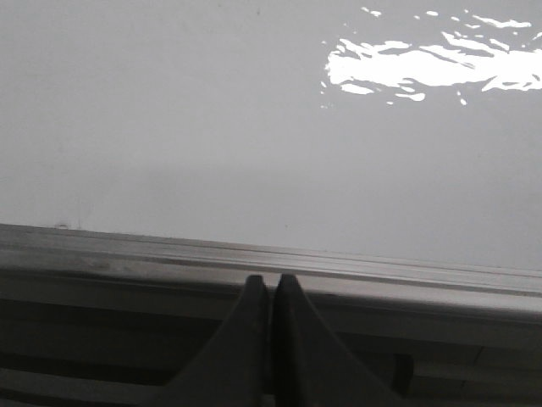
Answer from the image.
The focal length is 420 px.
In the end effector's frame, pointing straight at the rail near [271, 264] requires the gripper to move down.
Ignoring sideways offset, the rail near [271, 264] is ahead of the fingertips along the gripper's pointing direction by 0.063 metres.
